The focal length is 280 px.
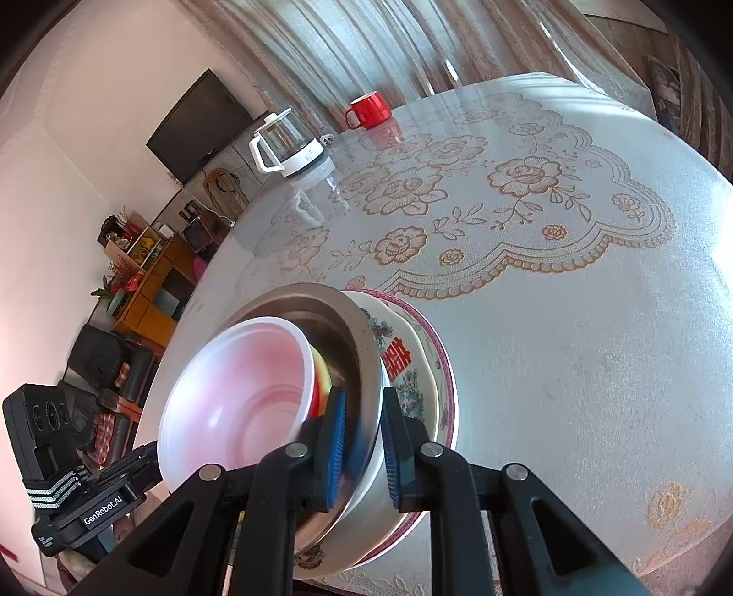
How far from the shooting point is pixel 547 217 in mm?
192

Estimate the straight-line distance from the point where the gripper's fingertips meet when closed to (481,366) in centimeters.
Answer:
8.0

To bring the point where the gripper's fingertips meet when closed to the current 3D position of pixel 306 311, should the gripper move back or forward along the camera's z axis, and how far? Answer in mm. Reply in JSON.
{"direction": "forward", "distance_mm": 41}

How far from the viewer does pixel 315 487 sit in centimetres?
6.5

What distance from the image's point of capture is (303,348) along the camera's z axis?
127 mm

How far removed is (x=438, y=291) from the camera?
21.1 centimetres

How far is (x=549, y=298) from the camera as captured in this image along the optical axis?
158 mm

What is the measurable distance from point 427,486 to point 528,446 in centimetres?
9.2

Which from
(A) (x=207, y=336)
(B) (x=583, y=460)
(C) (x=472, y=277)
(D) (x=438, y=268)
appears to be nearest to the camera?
(B) (x=583, y=460)

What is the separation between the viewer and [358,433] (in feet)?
0.34

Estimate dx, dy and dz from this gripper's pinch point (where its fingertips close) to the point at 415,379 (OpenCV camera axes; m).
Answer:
(0.027, -0.007, 0.008)

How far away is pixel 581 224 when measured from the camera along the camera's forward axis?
6.70 inches

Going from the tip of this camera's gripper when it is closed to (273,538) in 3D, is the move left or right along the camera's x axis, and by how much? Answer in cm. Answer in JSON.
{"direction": "left", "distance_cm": 1.9}

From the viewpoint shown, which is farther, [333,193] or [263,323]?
[333,193]

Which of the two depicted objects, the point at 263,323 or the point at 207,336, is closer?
the point at 263,323

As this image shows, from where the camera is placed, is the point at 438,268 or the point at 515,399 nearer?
the point at 515,399

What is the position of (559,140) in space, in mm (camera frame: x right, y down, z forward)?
(256, -231, 237)

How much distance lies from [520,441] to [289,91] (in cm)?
207.4

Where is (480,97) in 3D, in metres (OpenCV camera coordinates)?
(0.267, -0.496, 0.437)

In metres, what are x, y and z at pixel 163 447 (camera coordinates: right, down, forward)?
(-0.120, 0.077, 0.128)

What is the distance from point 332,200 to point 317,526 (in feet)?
1.42

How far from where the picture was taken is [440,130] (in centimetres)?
40.3

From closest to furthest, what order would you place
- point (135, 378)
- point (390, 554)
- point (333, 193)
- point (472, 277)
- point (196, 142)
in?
1. point (390, 554)
2. point (472, 277)
3. point (333, 193)
4. point (196, 142)
5. point (135, 378)

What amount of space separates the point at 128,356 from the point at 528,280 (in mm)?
3039

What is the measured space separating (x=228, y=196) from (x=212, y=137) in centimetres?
56.6

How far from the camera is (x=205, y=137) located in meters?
1.64

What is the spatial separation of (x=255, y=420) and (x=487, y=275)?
193mm
